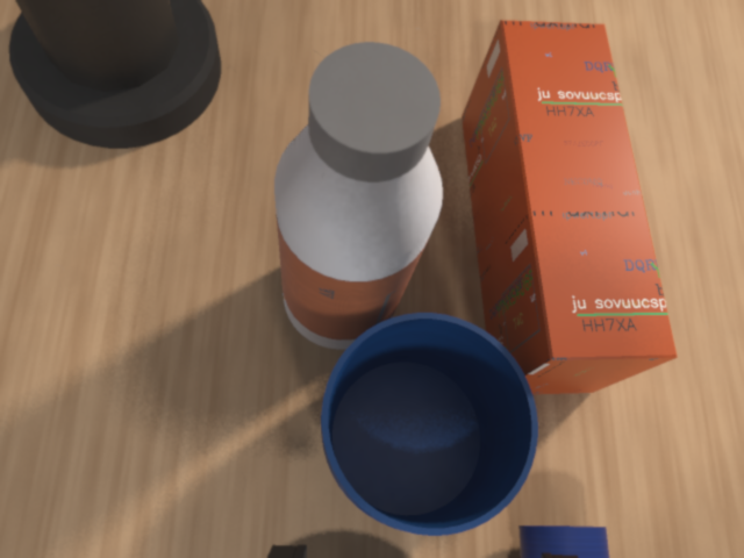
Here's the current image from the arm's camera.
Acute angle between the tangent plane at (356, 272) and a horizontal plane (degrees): 90
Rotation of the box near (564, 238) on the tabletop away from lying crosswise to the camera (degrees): 87
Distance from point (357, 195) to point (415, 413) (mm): 124
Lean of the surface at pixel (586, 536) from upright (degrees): 80
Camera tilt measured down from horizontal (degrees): 69
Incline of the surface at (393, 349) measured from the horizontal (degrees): 84
